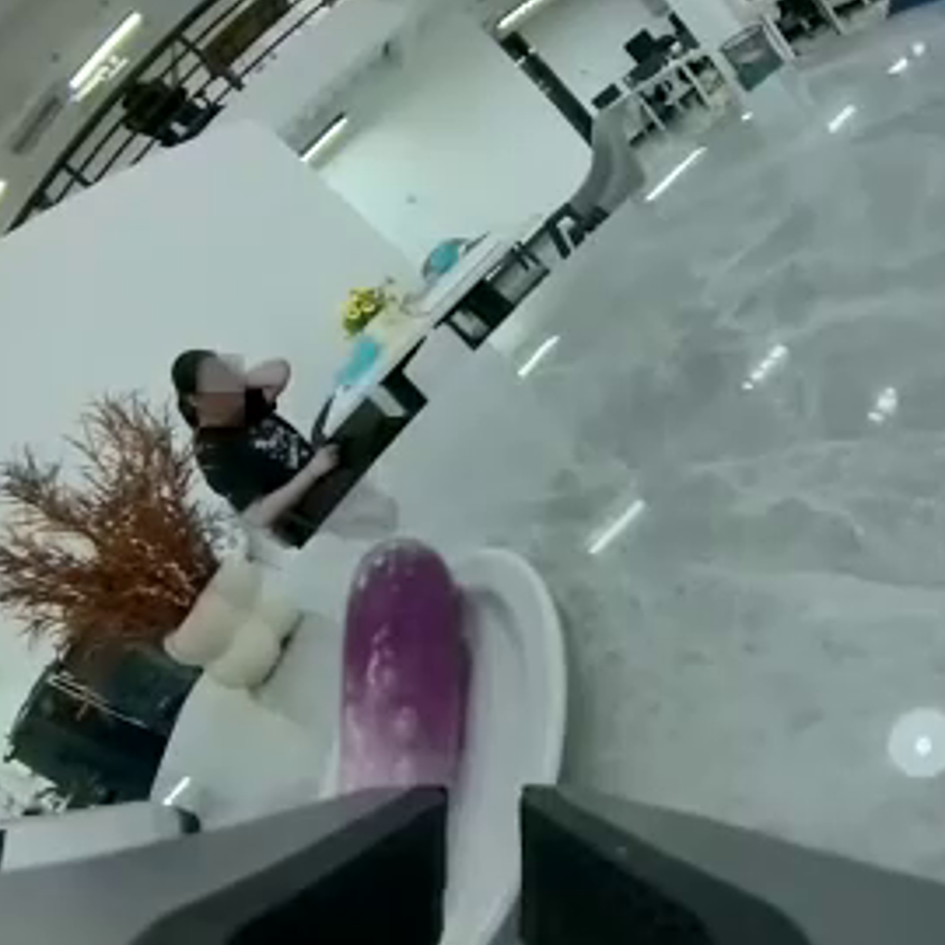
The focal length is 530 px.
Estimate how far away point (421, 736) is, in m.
0.173
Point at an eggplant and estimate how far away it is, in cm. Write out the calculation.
Location: (400, 670)
Edges: (344, 665), (470, 665)
Span in pixels = 470 - 344 = 126 px
Real span ~ 4.6 cm
Distance from the camera = focal length * real span / span in pixels = 530 * 4.6 / 126 = 19.3 cm
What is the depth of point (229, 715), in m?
0.436
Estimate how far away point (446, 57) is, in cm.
440.2
